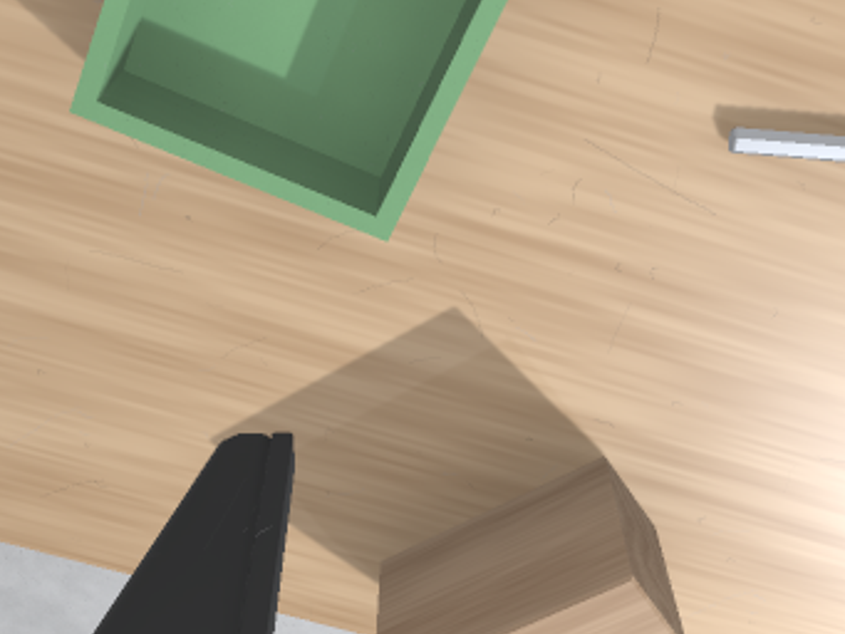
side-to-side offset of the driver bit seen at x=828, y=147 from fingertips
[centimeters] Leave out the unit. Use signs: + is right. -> 8.4
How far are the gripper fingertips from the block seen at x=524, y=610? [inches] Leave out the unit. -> 8.7
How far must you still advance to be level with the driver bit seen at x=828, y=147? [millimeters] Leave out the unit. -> 182
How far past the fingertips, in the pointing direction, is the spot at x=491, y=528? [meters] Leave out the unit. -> 0.184
